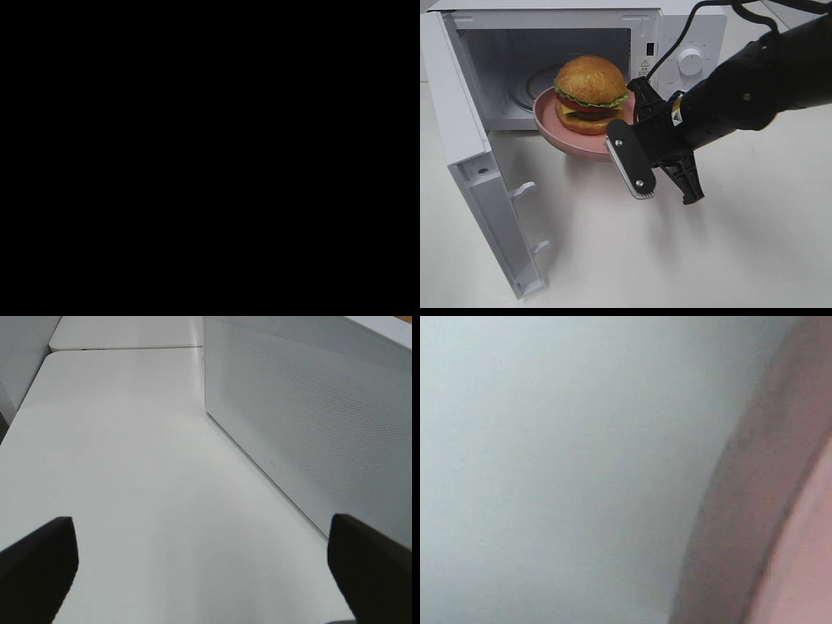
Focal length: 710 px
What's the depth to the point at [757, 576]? About 7.9 cm.
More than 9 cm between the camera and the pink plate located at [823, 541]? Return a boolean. True
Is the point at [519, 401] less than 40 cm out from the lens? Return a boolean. True
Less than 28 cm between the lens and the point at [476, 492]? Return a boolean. True
